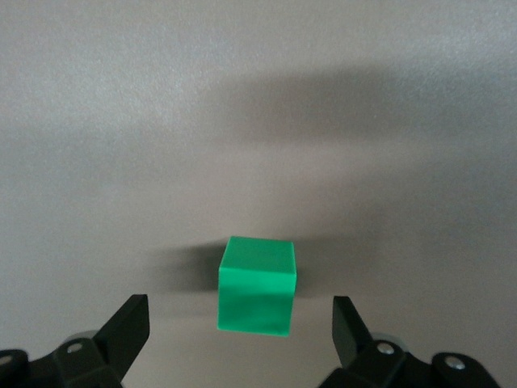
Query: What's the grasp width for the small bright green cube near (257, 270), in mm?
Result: 33 mm.
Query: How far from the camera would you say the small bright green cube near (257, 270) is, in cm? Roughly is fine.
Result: 13 cm.
